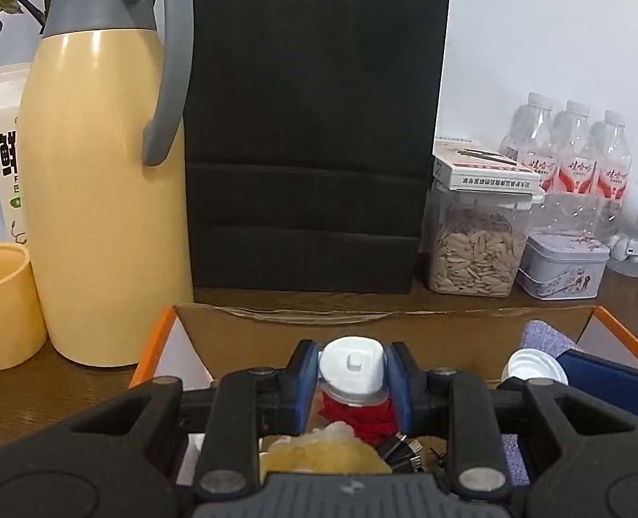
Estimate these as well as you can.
> Could you check if point (x=433, y=105) is closer to the camera than 20 centimetres?
No.
> Estimate the distance between the camera and point (x=525, y=171). Answer in centimetres. Digits only.
39.2
> How far from the camera would you say point (x=474, y=297) is, in centimetres? Digits only.
46.8
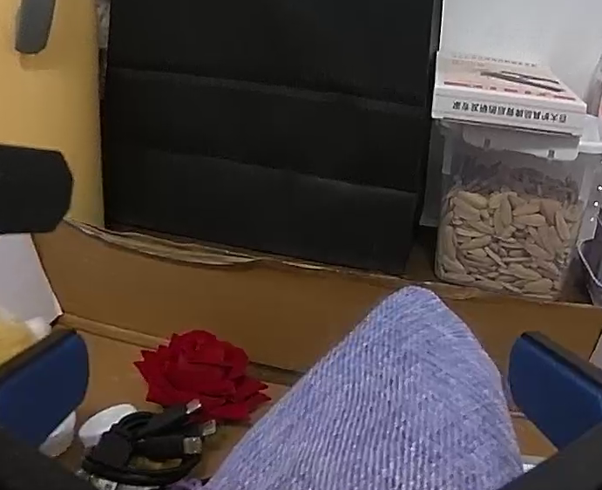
> Could you check if point (x=90, y=89) is closer to the camera than 20 centimetres?
No.
> Estimate the distance between the camera and point (x=398, y=46). Answer in centimetres. Digits only.
41.8
> How far from the camera would you say point (x=167, y=262) is, in centimetres? Digits only.
33.9
